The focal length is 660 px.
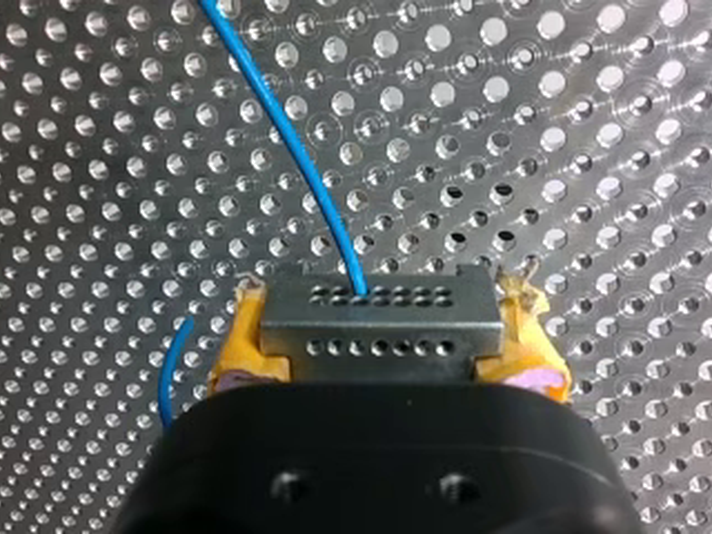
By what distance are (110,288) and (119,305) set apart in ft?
0.035

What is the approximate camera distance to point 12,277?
1.156ft

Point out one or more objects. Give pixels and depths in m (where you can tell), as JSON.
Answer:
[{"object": "perforated steel desk", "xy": [633, 167], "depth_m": 0.246}, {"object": "connector", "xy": [377, 319], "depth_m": 0.119}, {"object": "thin blue cable", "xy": [288, 134]}]

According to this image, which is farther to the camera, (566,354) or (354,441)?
(566,354)

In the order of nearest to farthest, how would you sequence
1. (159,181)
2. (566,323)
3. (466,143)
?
(466,143) → (566,323) → (159,181)

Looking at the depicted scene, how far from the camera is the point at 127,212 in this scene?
1.033 feet

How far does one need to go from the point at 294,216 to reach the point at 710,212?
0.545 ft

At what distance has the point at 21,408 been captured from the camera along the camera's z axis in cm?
39.3

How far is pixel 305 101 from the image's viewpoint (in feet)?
0.884

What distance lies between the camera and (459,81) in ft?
0.820

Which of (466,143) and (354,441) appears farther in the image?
(466,143)

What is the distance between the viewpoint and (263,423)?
3.23 inches

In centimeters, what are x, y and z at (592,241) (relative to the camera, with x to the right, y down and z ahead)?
(9.4, -1.0, 26.2)

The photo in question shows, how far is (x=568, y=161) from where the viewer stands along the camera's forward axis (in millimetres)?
252

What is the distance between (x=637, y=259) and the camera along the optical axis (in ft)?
0.859

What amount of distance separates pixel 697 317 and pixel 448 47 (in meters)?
0.145

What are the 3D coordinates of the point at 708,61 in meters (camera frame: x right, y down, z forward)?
(0.120, -0.070, 0.225)

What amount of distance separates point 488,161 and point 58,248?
0.703ft
